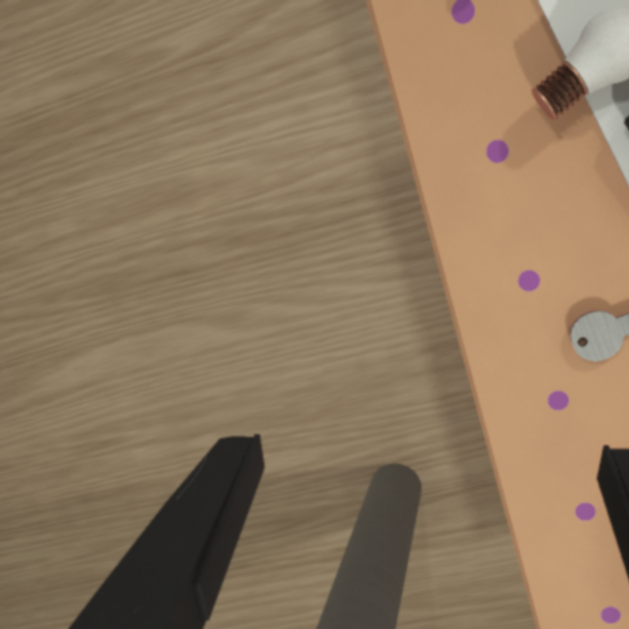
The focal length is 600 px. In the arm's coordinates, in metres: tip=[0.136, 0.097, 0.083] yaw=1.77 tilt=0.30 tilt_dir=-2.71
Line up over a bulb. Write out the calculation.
Bulb: pixel (596, 59)
Spot straight below the gripper: (455, 315)
Error right in the picture ≈ 0.044 m
Error up in the picture ≈ 0.091 m
Picture right, in the arm's axes = (cos(yaw), sin(yaw)) = (cos(1.77), sin(1.77)) = (-0.198, 0.980)
Picture up, in the arm's axes = (-sin(yaw), cos(yaw)) = (-0.980, -0.198)
Move = error right × picture right + error up × picture up = 0.044 × (-0.198, 0.980) + 0.091 × (-0.980, -0.198) = (-0.098, 0.025) m
New position = tip + move = (0.136, 0.097) + (-0.098, 0.025) = (0.038, 0.122) m
Length of the move = √((-0.098)² + 0.025²) = 0.101 m
Lined up before moving (within 0.02 m)? 0.101 ≥ 0.02, so no
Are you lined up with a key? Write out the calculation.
Key: pixel (614, 329)
Spot straight below the gripper: (455, 315)
Error right in the picture ≈ 0.062 m
Error up in the picture ≈ -0.001 m
Picture right, in the arm's axes = (cos(yaw), sin(yaw)) = (cos(1.77), sin(1.77)) = (-0.198, 0.980)
Picture up, in the arm's axes = (-sin(yaw), cos(yaw)) = (-0.980, -0.198)
Move = error right × picture right + error up × picture up = 0.062 × (-0.198, 0.980) + (-0.001) × (-0.980, -0.198) = (-0.011, 0.061) m
New position = tip + move = (0.136, 0.097) + (-0.011, 0.061) = (0.125, 0.158) m
Length of the move = √((-0.011)² + 0.061²) = 0.062 m
Lined up (within 0.02 m)? 0.062 ≥ 0.02, so no
